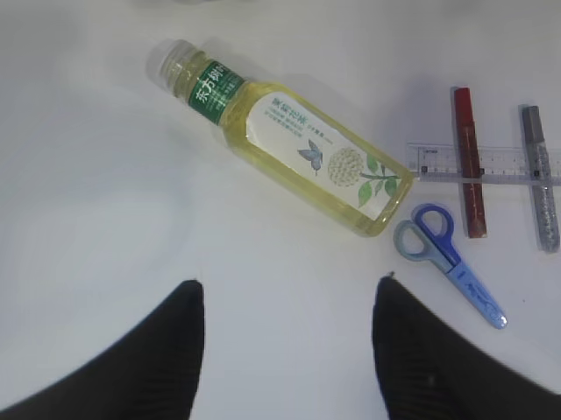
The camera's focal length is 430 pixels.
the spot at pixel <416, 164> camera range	374mm
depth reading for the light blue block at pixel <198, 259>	not found
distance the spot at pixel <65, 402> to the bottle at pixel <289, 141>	255mm
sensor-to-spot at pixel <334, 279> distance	366mm
